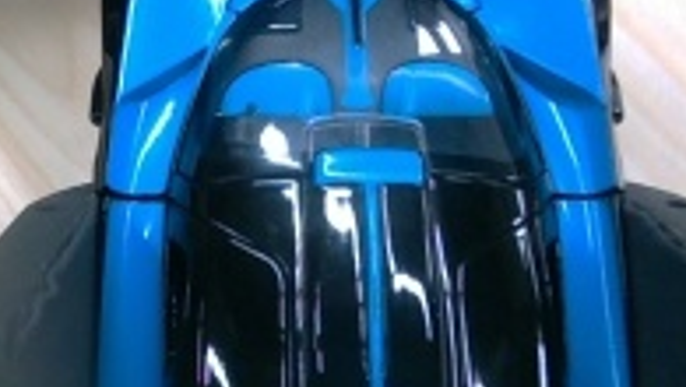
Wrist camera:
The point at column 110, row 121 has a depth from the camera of 8.3 centimetres.
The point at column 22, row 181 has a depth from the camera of 18.6 centimetres.
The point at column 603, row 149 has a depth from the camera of 8.7 centimetres.
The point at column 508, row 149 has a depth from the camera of 8.5 centimetres.
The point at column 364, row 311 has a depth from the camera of 8.0 centimetres.
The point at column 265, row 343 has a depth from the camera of 8.0 centimetres.
